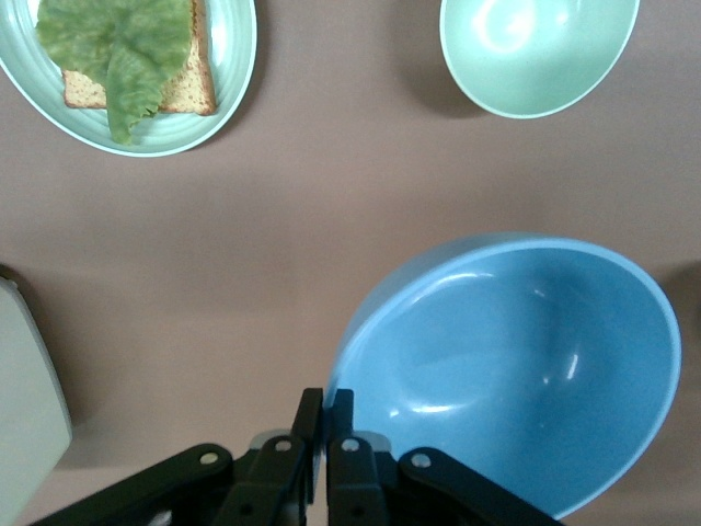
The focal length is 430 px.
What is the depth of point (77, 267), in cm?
41.9
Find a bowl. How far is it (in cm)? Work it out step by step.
Position in the image: (524, 57)
Edges: (446, 59), (617, 59)
Size in pixels = 617 - 446 = 171 px
Real size ≈ 12.1 cm
Depth = focal length · real size / size in pixels = 430 · 12.1 / 171 = 30.4 cm
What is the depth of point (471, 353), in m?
0.200
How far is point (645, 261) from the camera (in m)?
0.431
